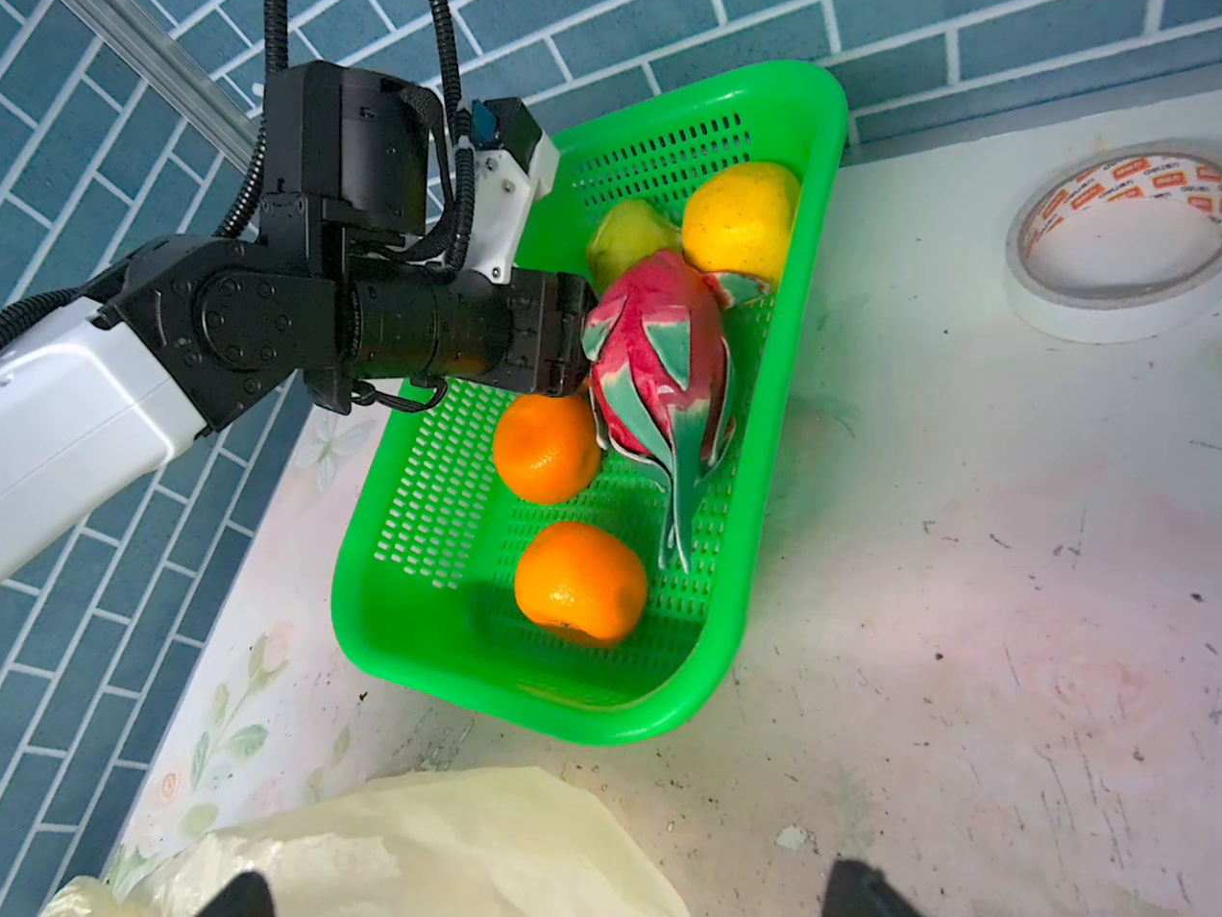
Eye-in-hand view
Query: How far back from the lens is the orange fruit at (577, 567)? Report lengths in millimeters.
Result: about 356 millimeters
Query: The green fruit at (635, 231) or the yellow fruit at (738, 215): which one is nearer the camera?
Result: the yellow fruit
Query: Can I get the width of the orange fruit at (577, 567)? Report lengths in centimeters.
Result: about 7.3 centimeters
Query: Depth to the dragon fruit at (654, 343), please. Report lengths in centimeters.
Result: about 35.5 centimeters
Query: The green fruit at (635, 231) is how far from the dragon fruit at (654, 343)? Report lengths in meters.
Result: about 0.124 meters
